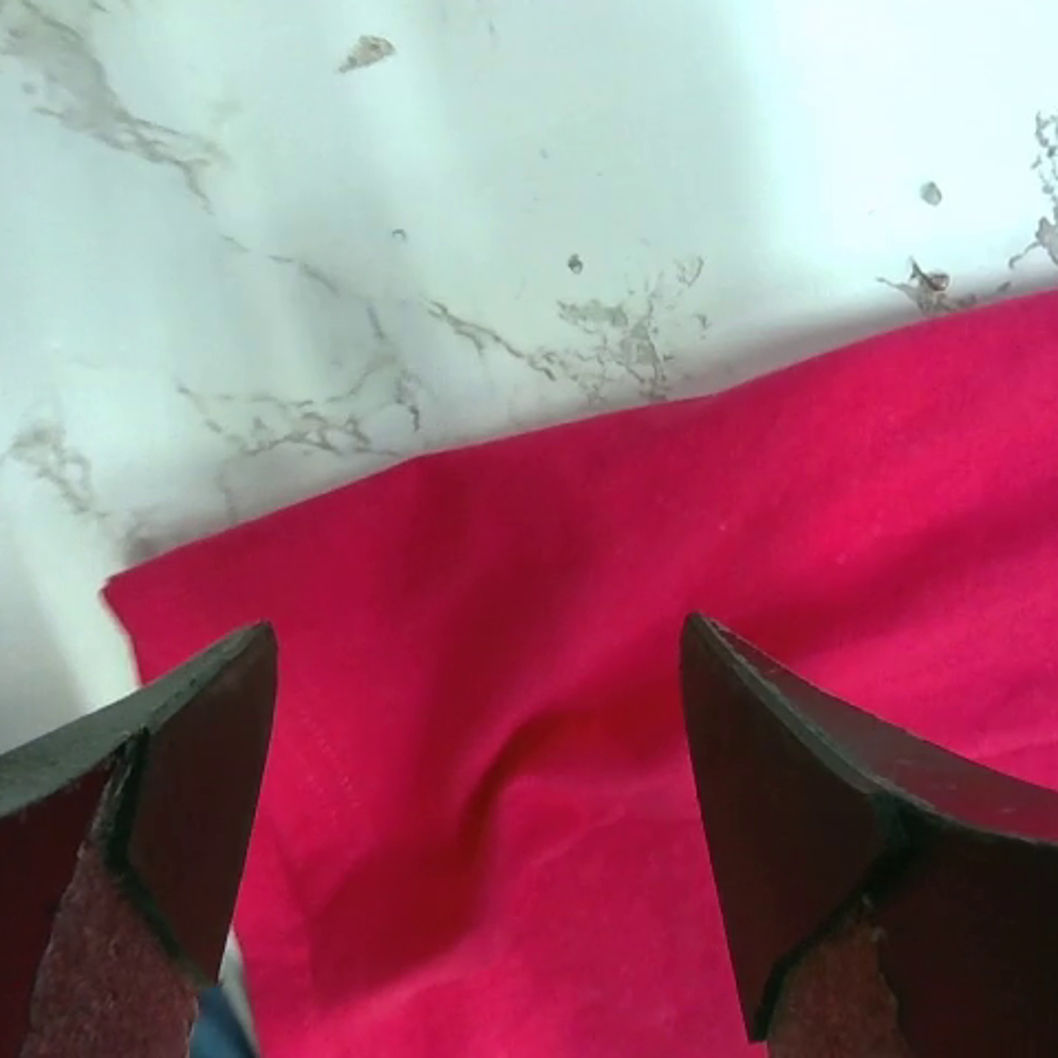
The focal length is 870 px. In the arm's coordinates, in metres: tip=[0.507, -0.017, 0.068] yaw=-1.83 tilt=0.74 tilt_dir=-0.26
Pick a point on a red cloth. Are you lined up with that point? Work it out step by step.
Red cloth: pixel (929, 512)
Spot straight below the gripper: (477, 583)
Error right in the image ~ 0.105 m
Error up in the image ~ 0.015 m
Image right, in the arm's axes = (cos(yaw), sin(yaw)) = (cos(-1.83), sin(-1.83)) = (-0.256, -0.967)
Image up, in the arm's axes = (-sin(yaw), cos(yaw)) = (0.967, -0.256)
Move = error right * image right + error up * image up = 0.105 * (-0.256, -0.967) + 0.015 * (0.967, -0.256) = (-0.012, -0.105) m
New position = tip + move = (0.507, -0.017) + (-0.012, -0.105) = (0.495, -0.122) m
Length of the move = sqrt((-0.012)**2 + (-0.105)**2) = 0.106 m
Lined up (within 0.02 m)? 0.106 >= 0.02, so no
